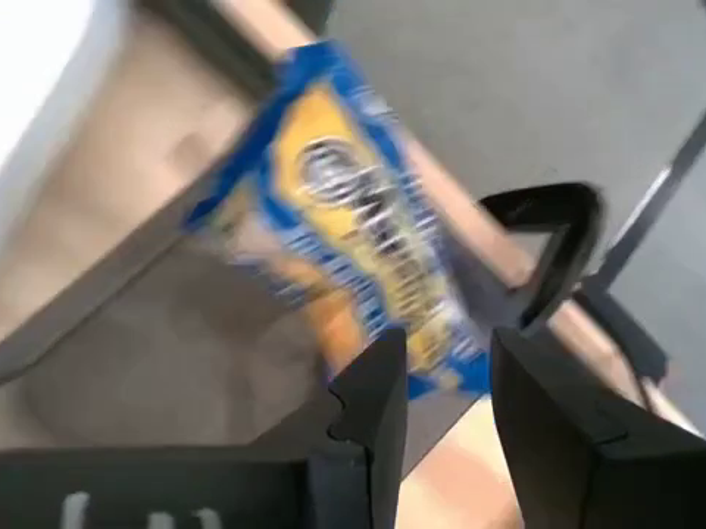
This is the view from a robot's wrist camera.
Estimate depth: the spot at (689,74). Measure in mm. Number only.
1262

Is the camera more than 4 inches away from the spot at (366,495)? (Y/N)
N

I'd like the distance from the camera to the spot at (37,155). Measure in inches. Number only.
7.8

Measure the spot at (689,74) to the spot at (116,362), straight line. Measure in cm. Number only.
159.3

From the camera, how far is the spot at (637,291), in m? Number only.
1.236

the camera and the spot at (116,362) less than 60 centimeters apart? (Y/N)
Y

